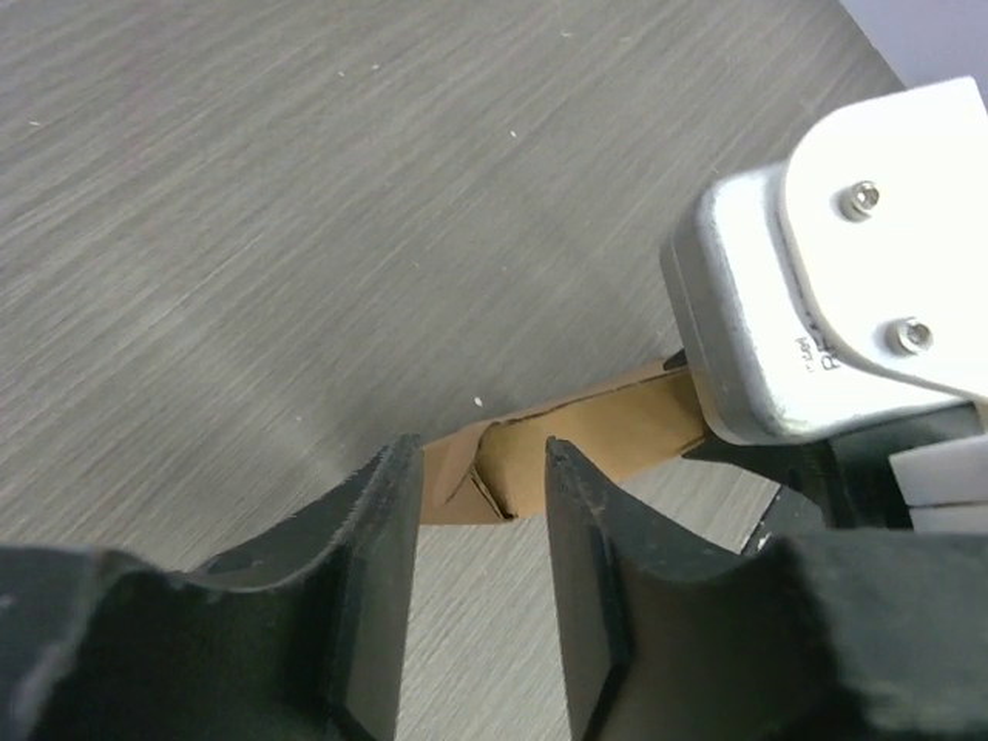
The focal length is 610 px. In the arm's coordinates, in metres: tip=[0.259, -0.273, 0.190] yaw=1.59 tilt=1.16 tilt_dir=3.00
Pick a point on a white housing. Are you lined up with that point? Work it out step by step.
White housing: at (834, 294)
Spot straight below the gripper: (367, 490)
Offset right in the image ≈ 0.020 m
Offset up in the image ≈ 0.011 m
Image right, in the arm's axes = (cos(yaw), sin(yaw)) = (cos(1.59), sin(1.59)) = (-0.019, 1.000)
Image up, in the arm's axes = (-sin(yaw), cos(yaw)) = (-1.000, -0.019)
Move = offset right × image right + offset up × image up = 0.020 × (-0.019, 1.000) + 0.011 × (-1.000, -0.019) = (-0.011, 0.020) m
Goal = tip + move = (0.259, -0.273) + (-0.011, 0.020) = (0.248, -0.253) m
Length of the move = √((-0.011)² + 0.020²) = 0.023 m
Lined up (within 0.02 m)? 0.023 ≥ 0.02, so no
